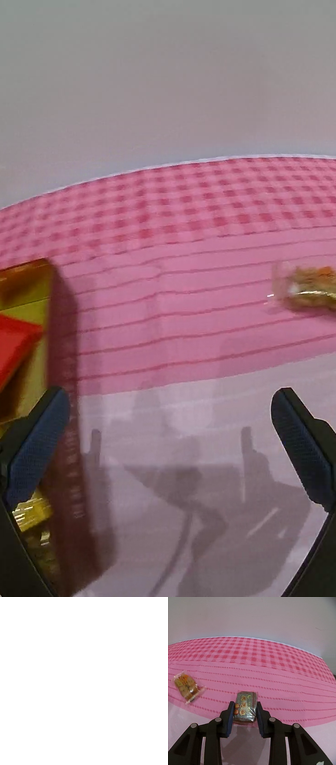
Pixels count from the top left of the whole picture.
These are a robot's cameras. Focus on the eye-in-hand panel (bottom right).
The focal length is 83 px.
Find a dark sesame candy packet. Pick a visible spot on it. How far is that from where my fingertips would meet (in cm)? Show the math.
Where the fingertips would meet: at (245, 705), depth: about 12.9 cm
Dark sesame candy packet: at (246, 707), depth: about 10.5 cm
Forward = object depth - fingertip depth = 10.5 - 12.9 = -2.4 cm
Right of the fingertips: about 0.0 cm
Down from the fingertips: about -0.4 cm
Total distance = sqrt(forward^2 + right^2 + down^2) = sqrt((-2.4)^2 + 0.0^2 + (-0.4)^2) = 2.4 cm
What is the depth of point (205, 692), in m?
0.142
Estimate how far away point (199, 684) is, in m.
0.151
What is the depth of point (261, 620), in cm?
23.3
